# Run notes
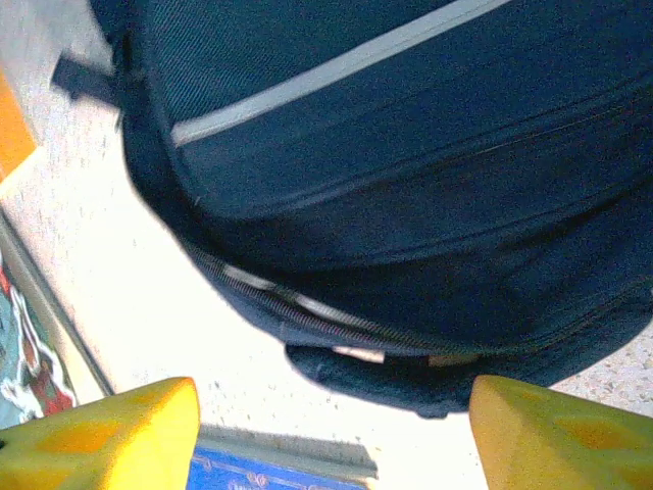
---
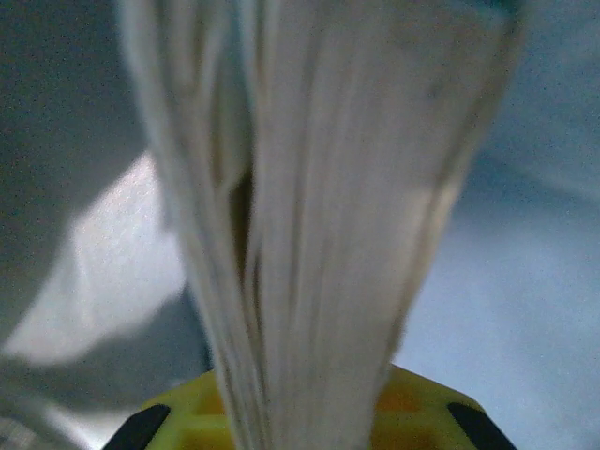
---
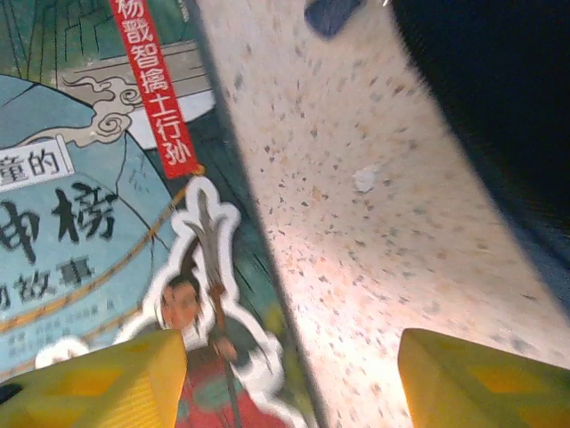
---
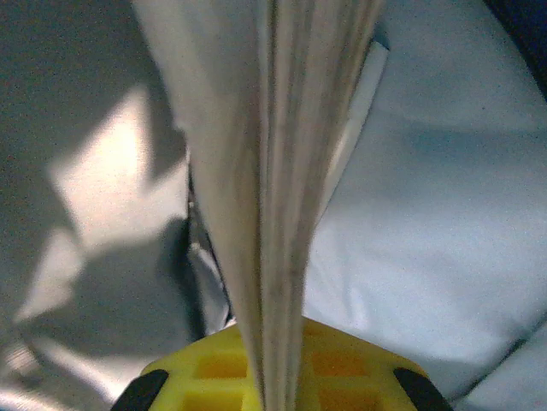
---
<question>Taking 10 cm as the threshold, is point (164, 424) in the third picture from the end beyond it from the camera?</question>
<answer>No</answer>
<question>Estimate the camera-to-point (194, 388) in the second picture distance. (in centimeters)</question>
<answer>6.9 cm</answer>
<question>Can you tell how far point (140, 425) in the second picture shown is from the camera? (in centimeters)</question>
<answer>5.8 cm</answer>
